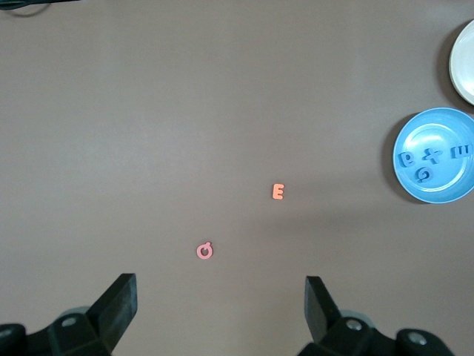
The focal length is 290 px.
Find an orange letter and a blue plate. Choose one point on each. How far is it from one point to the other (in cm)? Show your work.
Orange letter: pixel (278, 187), depth ≈ 60.7 cm
Blue plate: pixel (433, 157), depth ≈ 60.8 cm
Gap in the image plane ≈ 33.8 cm
Depth gap = 60.8 − 60.7 = 0.1 cm
Total distance = √(gap in the image plane² + depth gap²) = √(33.8² + 0.1²) = 33.8 cm
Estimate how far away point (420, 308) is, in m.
0.63
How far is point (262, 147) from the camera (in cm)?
61.0
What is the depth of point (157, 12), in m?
0.59
